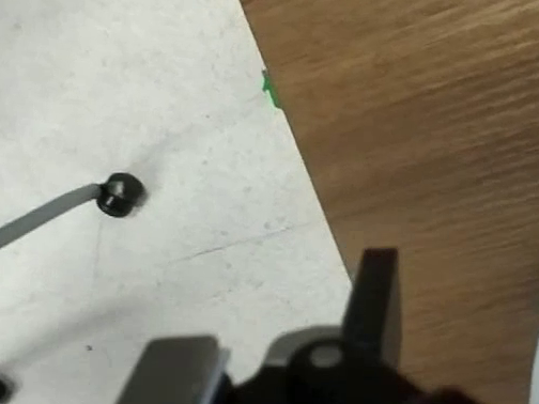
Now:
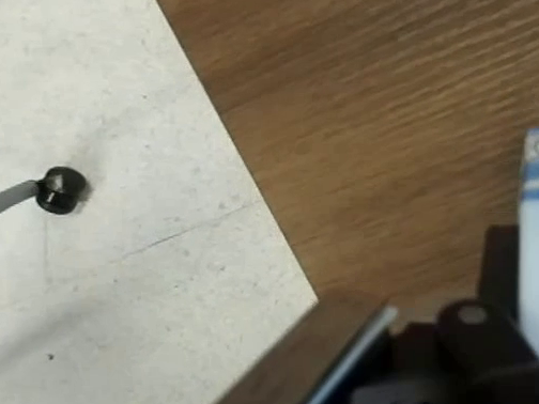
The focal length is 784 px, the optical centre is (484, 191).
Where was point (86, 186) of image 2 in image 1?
[143, 193]
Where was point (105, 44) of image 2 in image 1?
[177, 64]
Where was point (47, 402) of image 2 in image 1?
[81, 390]
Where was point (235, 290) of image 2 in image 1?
[270, 306]
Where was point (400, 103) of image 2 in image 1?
[477, 234]
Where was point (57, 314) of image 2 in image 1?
[100, 309]
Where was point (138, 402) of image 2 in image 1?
hidden
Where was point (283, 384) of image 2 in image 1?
on the gripper
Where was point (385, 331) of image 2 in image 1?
on the gripper
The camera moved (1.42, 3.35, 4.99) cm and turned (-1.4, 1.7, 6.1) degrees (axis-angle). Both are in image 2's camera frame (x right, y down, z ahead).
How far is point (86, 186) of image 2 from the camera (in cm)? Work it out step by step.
Match in image 1: (143, 193)
Lens distortion: small
Without the rotation = (143, 193) rotated by (1.4, -1.7, -6.1) degrees = (116, 212)
Shift in x = 116 - 86 = 30 px
Pixels from centre = 116 - 484 = -368 px
Depth = (focal length × move right - pixels from centre × move ahead) / shift = (784 × 1.42 - (-368) × 4.99) / 30 = (1113.28 - (-1836.32)) / 30 = 2949.6 / 30 = 98.3 cm
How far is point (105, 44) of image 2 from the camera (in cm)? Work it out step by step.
Match in image 1: (177, 64)
Lens distortion: small
Without the rotation = (177, 64) rotated by (1.4, -1.7, -6.1) degrees = (136, 78)
Shift in y = 78 - 44 = 34 px
Pixels from centre = 78 - 191 = -113 px
Depth = (focal length × move down - pixels from centre × move ahead) / shift = (784 × 3.35 - (-113) × 4.99) / 34 = (2626.4 - (-563.87)) / 34 = 3190.27 / 34 = 93.8 cm
